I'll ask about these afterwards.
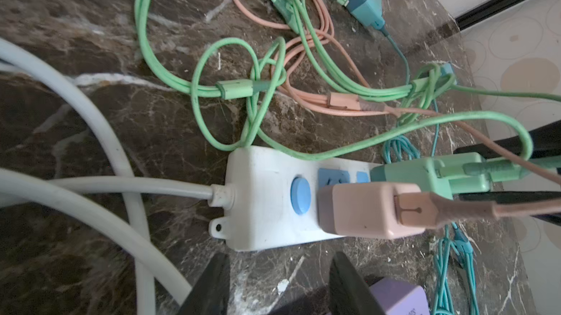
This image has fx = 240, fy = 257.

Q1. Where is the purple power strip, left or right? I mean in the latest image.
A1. right

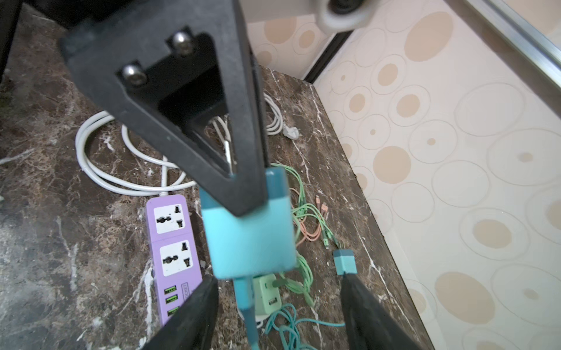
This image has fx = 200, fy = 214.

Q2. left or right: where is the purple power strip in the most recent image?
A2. left

